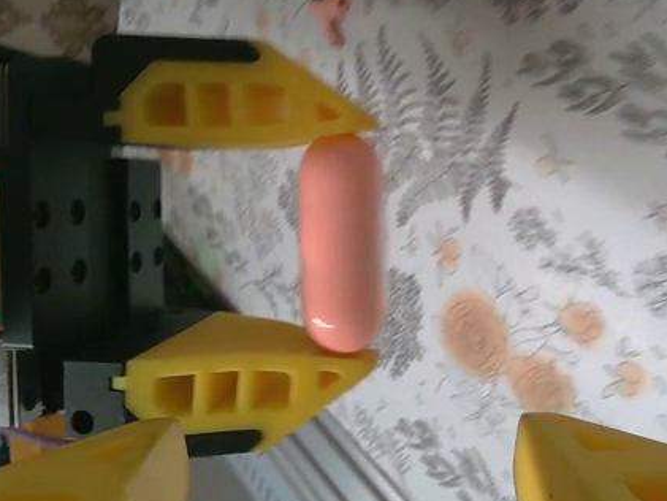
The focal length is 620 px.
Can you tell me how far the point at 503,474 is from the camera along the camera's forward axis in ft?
0.970

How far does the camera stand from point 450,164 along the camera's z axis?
0.296 m

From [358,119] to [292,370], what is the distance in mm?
66

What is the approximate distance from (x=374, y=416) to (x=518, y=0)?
23.7cm

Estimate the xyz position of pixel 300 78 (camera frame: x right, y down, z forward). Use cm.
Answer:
(-0.8, -4.3, 15.2)

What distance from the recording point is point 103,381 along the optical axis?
6.04 inches

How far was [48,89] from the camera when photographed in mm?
147

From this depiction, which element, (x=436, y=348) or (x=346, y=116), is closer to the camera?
(x=346, y=116)

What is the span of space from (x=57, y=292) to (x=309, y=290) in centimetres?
6.5

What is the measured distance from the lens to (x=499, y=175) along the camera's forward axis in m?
0.274

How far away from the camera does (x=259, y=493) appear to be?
1.602 ft

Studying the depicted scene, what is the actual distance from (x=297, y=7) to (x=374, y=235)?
0.877ft

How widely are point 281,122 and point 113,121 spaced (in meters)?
0.040

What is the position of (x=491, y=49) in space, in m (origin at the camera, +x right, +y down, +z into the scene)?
(0.070, -0.089, 0.268)

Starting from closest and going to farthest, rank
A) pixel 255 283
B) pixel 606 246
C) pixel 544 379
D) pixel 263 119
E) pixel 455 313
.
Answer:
pixel 263 119, pixel 606 246, pixel 544 379, pixel 455 313, pixel 255 283

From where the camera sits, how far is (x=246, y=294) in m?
0.467

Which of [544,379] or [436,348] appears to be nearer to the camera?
[544,379]

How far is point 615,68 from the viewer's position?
0.227 meters

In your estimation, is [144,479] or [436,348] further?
[436,348]

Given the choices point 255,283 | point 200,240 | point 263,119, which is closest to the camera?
point 263,119

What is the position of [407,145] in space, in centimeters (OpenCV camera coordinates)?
(3.8, -5.5, 31.7)

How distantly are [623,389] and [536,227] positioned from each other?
0.072 meters

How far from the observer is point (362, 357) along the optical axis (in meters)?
0.165
